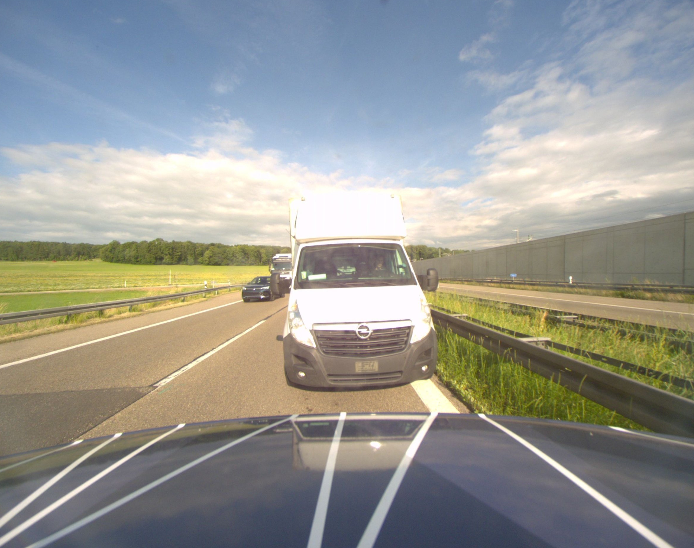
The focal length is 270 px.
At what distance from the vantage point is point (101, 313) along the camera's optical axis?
10.8 m

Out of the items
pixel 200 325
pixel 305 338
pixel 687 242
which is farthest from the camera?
pixel 687 242

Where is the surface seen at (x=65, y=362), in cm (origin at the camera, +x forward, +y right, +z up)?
(572, -611, -191)

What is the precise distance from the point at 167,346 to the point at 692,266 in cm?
3134

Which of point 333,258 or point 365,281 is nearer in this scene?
point 333,258

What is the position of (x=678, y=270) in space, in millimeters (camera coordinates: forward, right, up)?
(19921, 24079, 254)

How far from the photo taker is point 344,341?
301 cm

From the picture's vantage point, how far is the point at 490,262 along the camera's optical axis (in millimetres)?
44231

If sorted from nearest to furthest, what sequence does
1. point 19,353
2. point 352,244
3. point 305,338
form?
point 305,338
point 352,244
point 19,353

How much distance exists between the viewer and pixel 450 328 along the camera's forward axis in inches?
183

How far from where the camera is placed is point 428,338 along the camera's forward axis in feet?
10.8

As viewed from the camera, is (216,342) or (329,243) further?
(216,342)

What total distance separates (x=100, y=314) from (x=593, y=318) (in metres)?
19.1

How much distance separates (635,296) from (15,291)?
8278cm

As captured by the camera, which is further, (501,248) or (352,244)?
(501,248)

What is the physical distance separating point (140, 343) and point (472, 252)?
170 ft

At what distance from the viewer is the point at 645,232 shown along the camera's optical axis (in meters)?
22.1

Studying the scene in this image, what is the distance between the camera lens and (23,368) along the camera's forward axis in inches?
211

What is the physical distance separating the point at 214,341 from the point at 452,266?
5810cm

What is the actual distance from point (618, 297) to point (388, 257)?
21905mm

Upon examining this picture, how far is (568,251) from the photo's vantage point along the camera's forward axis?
29322 millimetres

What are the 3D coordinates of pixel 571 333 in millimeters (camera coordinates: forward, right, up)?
(4784, 3951, -1053)

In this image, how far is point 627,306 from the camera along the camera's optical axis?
13.6 metres
